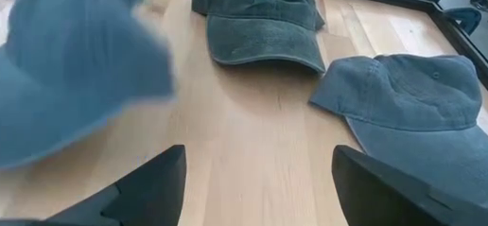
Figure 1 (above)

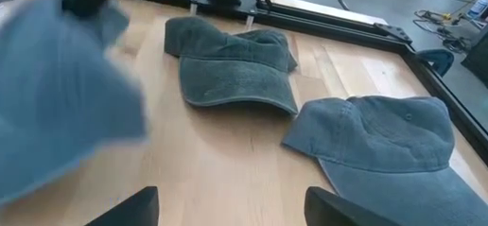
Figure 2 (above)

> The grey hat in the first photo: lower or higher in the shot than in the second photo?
higher
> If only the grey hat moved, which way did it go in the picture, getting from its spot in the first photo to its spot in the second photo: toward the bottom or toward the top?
toward the bottom
